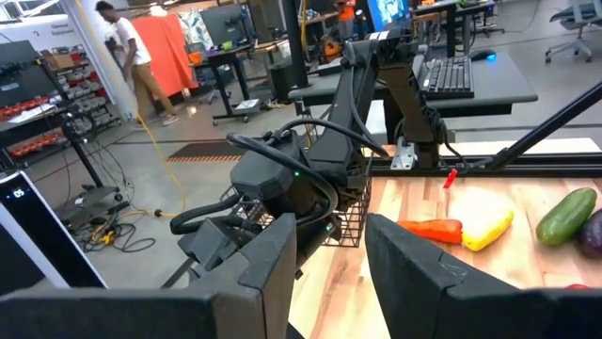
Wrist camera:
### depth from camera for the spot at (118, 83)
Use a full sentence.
The spot at (118, 83) lies at roughly 5.49 metres from the camera.

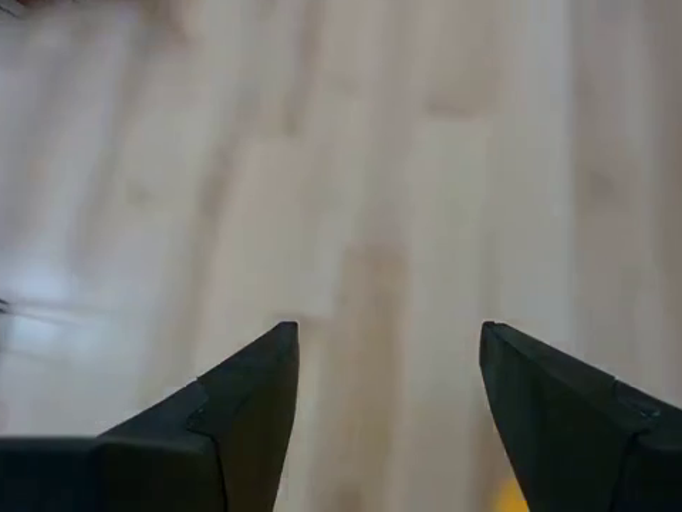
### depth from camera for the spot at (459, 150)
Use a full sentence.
The spot at (459, 150) lies at roughly 0.30 metres from the camera.

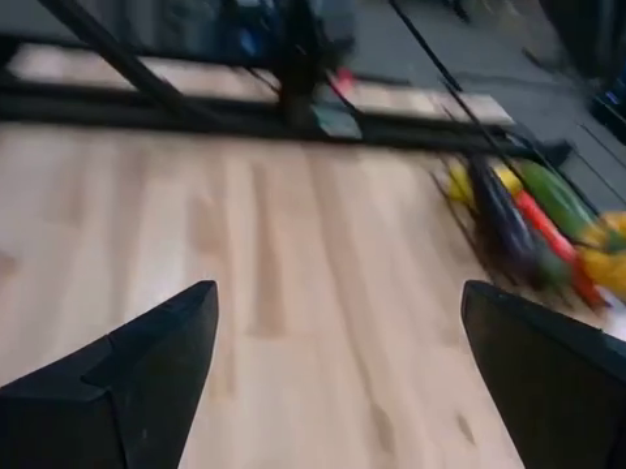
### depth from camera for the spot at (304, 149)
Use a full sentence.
The spot at (304, 149) lies at roughly 0.55 metres from the camera.

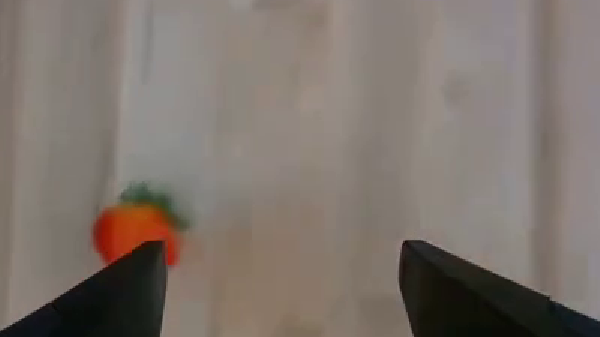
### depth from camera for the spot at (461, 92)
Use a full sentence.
The spot at (461, 92) lies at roughly 0.22 metres from the camera.

